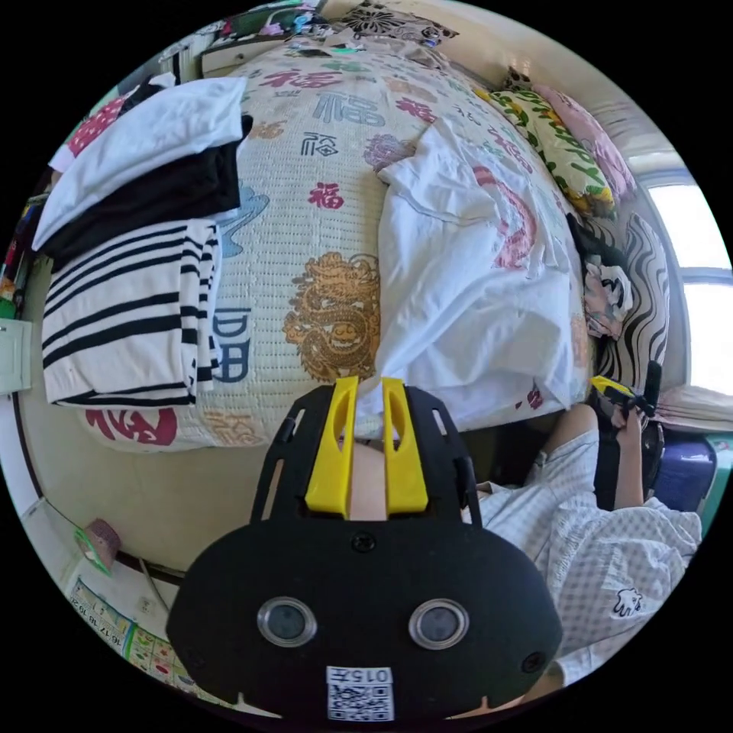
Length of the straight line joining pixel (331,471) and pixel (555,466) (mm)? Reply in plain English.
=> Measured point to point, pixel (331,471) and pixel (555,466) are 549 mm apart.
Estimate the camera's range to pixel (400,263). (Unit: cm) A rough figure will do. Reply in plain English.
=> In camera coordinates, pixel (400,263) has a depth of 24 cm.
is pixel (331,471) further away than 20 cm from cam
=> no
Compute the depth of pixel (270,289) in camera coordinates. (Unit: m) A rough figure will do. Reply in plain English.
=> In this image, the depth of pixel (270,289) is roughly 0.21 m.
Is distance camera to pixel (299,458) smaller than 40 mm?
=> no
